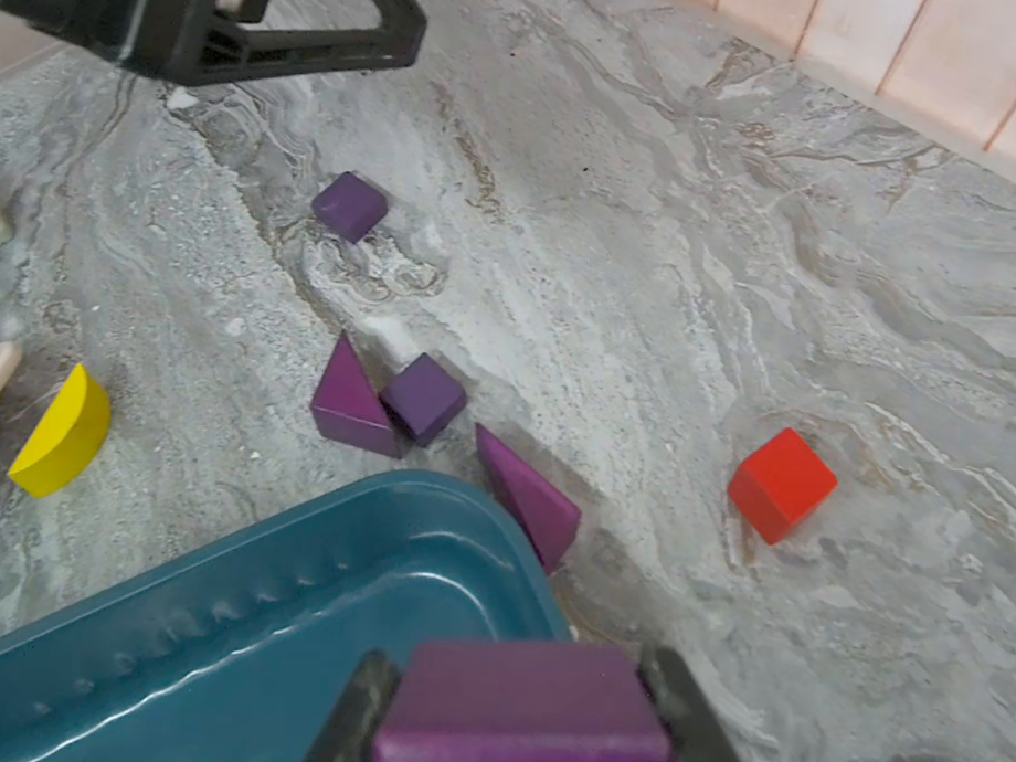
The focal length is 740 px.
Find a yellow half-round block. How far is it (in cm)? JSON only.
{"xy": [64, 443], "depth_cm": 33.3}
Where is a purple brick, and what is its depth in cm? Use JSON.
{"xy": [520, 752], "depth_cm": 6.9}
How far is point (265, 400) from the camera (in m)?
0.37
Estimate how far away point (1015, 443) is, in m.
0.36
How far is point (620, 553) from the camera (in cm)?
32.8
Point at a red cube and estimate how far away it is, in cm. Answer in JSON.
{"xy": [785, 480], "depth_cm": 31.7}
